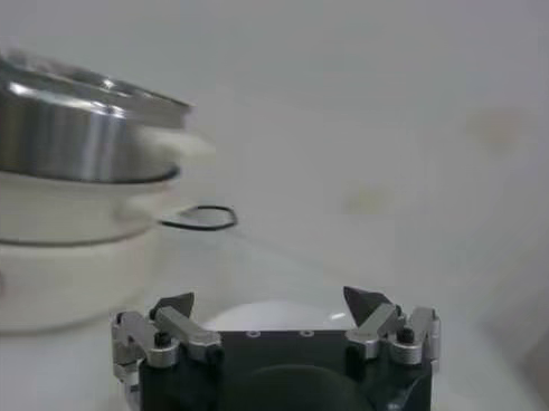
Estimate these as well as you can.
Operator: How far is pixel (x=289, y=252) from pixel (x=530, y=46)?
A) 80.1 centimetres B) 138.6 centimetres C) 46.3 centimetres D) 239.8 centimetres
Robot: C
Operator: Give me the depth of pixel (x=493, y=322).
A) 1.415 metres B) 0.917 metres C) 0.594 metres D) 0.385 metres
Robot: C
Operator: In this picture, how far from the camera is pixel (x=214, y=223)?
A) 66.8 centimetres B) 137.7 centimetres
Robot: A
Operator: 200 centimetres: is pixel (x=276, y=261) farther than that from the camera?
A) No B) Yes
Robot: A
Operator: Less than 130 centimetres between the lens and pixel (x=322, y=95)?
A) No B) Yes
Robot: B
